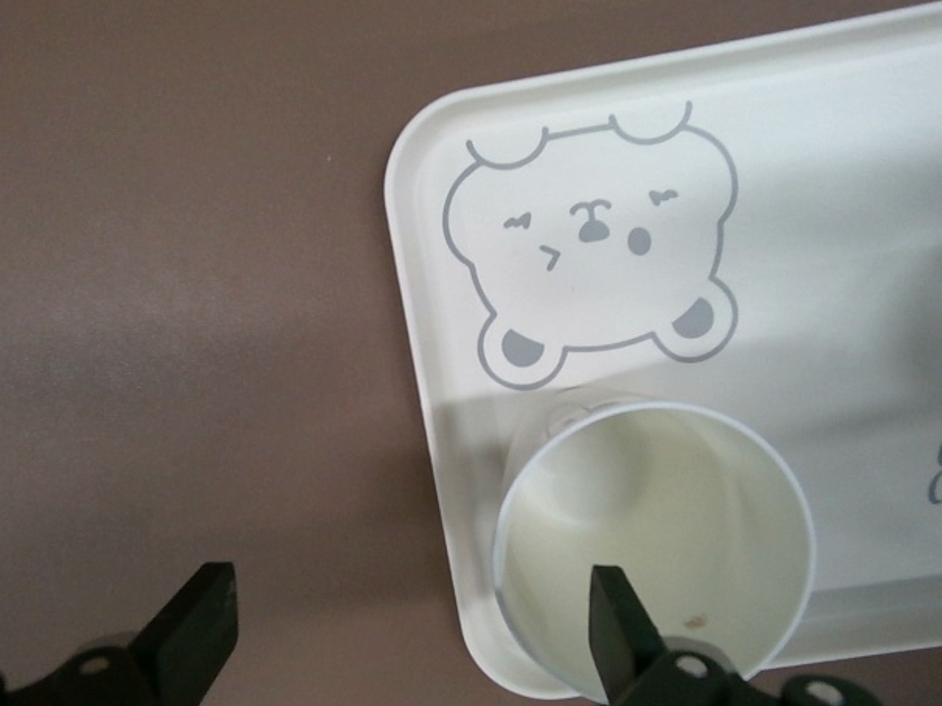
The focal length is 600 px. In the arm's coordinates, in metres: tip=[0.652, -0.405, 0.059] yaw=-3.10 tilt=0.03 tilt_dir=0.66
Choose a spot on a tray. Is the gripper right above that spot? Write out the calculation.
Tray: pixel (702, 227)
Where the gripper would land: (427, 515)
Error right in the picture: about 0.099 m
Error up in the picture: about 0.106 m
Picture right, in the arm's axes = (cos(yaw), sin(yaw)) = (cos(-3.10), sin(-3.10)) = (-0.999, -0.042)
Picture up, in the arm's axes = (-sin(yaw), cos(yaw)) = (0.042, -0.999)
Move = error right * picture right + error up * picture up = 0.099 * (-0.999, -0.042) + 0.106 * (0.042, -0.999) = (-0.094, -0.110) m
Goal = tip + move = (0.652, -0.405) + (-0.094, -0.110) = (0.558, -0.515) m
Length of the move = sqrt((-0.094)^2 + (-0.110)^2) = 0.145 m
Lined up (within 0.02 m)? 0.145 >= 0.02, so no
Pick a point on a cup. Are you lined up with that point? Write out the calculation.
Cup: pixel (657, 487)
Where the gripper would land: (427, 515)
Error right in the picture: about 0.085 m
Error up in the picture: about 0.011 m
Picture right, in the arm's axes = (cos(yaw), sin(yaw)) = (cos(-3.10), sin(-3.10)) = (-0.999, -0.042)
Picture up, in the arm's axes = (-sin(yaw), cos(yaw)) = (0.042, -0.999)
Move = error right * picture right + error up * picture up = 0.085 * (-0.999, -0.042) + 0.011 * (0.042, -0.999) = (-0.084, -0.015) m
Goal = tip + move = (0.652, -0.405) + (-0.084, -0.015) = (0.568, -0.420) m
Length of the move = sqrt((-0.084)^2 + (-0.015)^2) = 0.085 m
Lined up (within 0.02 m)? 0.085 >= 0.02, so no
